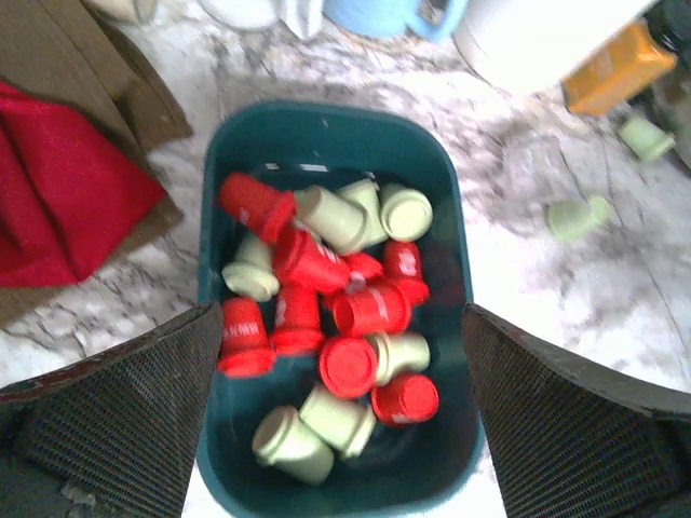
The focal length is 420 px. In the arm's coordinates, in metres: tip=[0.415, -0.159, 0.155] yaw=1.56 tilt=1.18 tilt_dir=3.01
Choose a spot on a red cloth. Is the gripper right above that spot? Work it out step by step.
Red cloth: at (76, 196)
Going straight down, the gripper lands at: (279, 342)
Error right in the image ≈ -0.127 m
Error up in the image ≈ 0.084 m
Image right, in the arm's axes = (cos(yaw), sin(yaw)) = (cos(1.56), sin(1.56)) = (0.011, 1.000)
Image up, in the arm's axes = (-sin(yaw), cos(yaw)) = (-1.000, 0.011)
Move = error right × image right + error up × image up = -0.127 × (0.011, 1.000) + 0.084 × (-1.000, 0.011) = (-0.085, -0.126) m
New position = tip + move = (0.415, -0.159) + (-0.085, -0.126) = (0.330, -0.285) m
Distance to move = √((-0.085)² + (-0.126)²) = 0.152 m
Lined up (within 0.02 m)? 0.152 ≥ 0.02, so no
